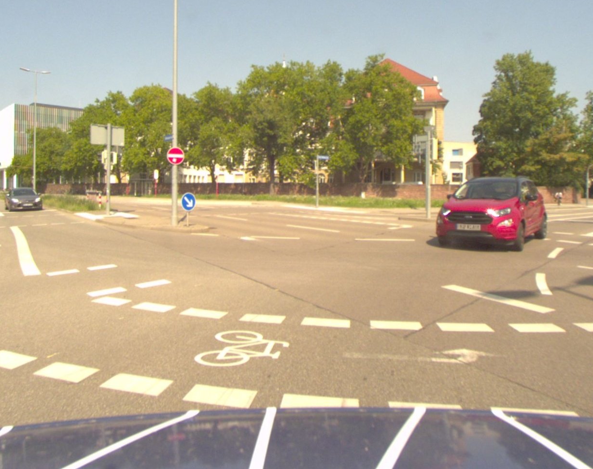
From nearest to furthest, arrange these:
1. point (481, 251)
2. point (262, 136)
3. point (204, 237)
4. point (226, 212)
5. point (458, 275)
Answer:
point (458, 275) < point (481, 251) < point (204, 237) < point (226, 212) < point (262, 136)

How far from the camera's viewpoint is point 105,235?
1439 centimetres

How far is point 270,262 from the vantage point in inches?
366

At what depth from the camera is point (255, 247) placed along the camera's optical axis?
11.4 meters

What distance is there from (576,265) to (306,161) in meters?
57.1

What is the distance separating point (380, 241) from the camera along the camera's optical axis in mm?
12387

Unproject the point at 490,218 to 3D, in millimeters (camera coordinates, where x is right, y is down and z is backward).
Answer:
(4165, -386, -9817)

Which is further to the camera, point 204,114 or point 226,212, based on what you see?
point 204,114

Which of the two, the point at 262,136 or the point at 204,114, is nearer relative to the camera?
the point at 262,136

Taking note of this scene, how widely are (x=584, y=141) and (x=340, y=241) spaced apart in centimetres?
6375

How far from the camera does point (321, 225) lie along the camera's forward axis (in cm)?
1798

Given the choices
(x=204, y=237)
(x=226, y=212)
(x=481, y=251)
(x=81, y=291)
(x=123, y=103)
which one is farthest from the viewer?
(x=123, y=103)

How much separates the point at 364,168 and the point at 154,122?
30531mm

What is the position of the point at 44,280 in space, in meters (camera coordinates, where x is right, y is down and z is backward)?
(-4.54, 0.81, -7.75)

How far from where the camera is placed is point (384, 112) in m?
62.9

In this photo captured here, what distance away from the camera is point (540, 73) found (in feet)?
210

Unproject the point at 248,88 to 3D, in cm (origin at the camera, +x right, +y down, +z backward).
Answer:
(-648, -1941, -5641)

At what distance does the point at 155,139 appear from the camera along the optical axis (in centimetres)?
6495

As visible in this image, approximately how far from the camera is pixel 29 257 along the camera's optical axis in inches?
405

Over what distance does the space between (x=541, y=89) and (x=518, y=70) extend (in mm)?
4940

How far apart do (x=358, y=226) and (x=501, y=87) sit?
66.0 metres

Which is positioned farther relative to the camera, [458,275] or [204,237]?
[204,237]

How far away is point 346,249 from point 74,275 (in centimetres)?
622
